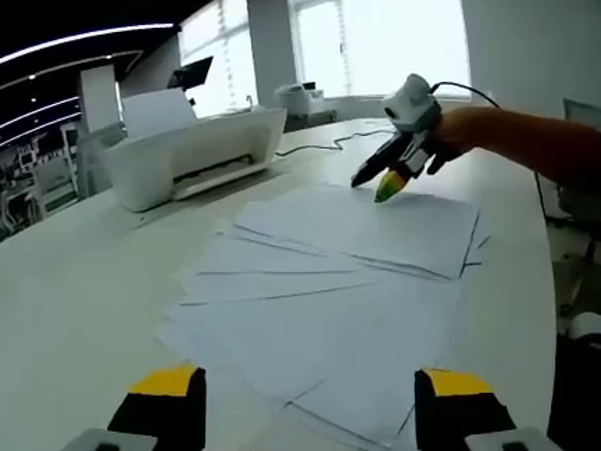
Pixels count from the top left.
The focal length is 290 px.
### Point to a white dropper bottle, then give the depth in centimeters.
Not in the image

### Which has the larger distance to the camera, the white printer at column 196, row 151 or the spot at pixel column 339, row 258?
The white printer at column 196, row 151

